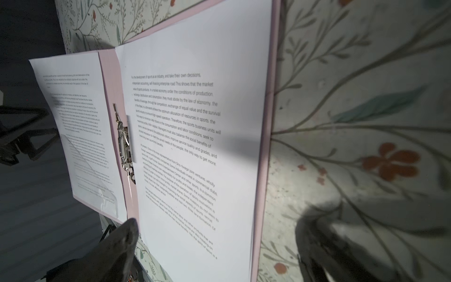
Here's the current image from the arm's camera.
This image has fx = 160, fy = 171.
distance from camera to the pale pink folder at 110,66: 22.4 cm.
distance from camera to the shiny silver clip at 122,130: 24.8 cm.
left or right from the fingertips to the pale pink folder at 110,66: Left.
the shiny silver clip at 122,130 lateral offset from jaws: 14.6 cm left.
tool-frame up/down offset to the pale pink folder at 110,66: 7.1 cm up.
